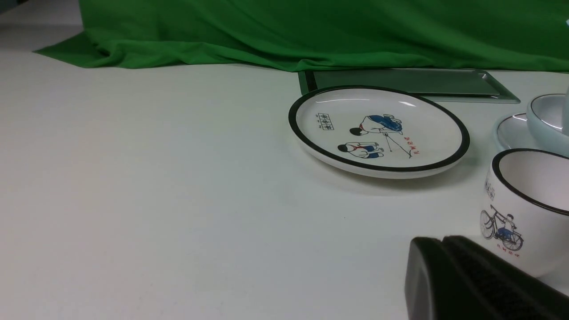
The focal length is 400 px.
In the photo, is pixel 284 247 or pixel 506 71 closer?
pixel 284 247

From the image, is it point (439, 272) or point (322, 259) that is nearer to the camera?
point (439, 272)

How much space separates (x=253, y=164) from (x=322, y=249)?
0.420ft

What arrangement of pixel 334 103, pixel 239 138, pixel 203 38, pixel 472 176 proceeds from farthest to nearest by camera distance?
pixel 203 38 > pixel 334 103 > pixel 239 138 > pixel 472 176

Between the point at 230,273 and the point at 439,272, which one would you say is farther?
the point at 230,273

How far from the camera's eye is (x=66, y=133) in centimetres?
43.6

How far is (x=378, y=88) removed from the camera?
0.512 meters

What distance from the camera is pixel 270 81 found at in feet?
1.880

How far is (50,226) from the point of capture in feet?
1.047

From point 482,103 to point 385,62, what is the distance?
152 mm

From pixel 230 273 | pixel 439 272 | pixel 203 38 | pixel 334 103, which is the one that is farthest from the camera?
pixel 203 38

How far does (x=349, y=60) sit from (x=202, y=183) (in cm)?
34.0

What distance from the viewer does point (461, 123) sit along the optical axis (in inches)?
17.41

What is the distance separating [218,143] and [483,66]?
46.1 centimetres

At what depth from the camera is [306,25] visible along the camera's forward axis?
1.980ft

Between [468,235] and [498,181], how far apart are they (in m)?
0.080

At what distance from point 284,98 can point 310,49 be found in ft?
0.440

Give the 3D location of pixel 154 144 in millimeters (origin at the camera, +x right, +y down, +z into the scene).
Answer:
(-139, -22, 426)

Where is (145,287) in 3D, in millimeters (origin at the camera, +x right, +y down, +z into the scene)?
(-95, 84, 274)

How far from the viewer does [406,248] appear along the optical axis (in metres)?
0.314

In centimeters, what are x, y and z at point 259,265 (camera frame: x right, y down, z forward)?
(-1.9, 7.4, 29.4)

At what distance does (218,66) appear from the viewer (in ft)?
2.016

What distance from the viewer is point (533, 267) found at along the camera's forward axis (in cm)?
27.1
